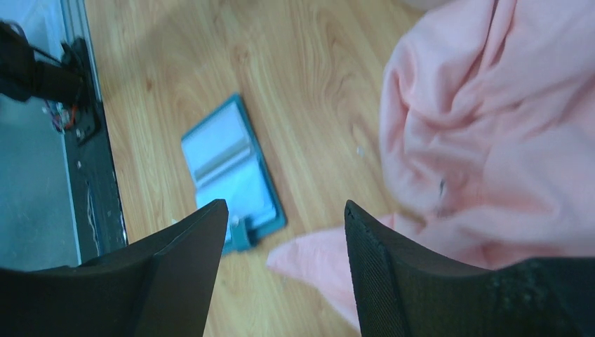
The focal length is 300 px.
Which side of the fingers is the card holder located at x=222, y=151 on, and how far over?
Left 3.0 inches.
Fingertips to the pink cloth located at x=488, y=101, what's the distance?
6.2 inches.
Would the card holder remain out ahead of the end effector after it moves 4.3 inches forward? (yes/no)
Yes.
